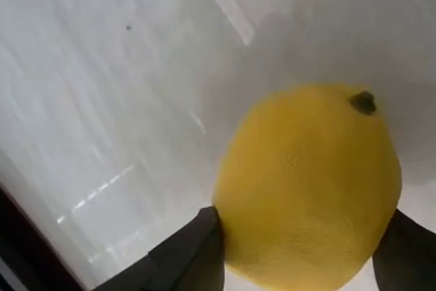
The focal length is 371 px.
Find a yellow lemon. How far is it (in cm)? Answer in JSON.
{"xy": [309, 192], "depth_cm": 8.6}
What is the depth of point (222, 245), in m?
0.096
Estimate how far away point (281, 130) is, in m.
0.090
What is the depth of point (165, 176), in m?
0.144
